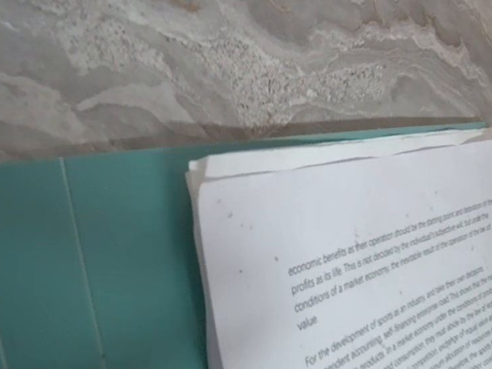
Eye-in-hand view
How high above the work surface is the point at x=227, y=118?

about 0 mm

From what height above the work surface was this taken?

about 112 mm

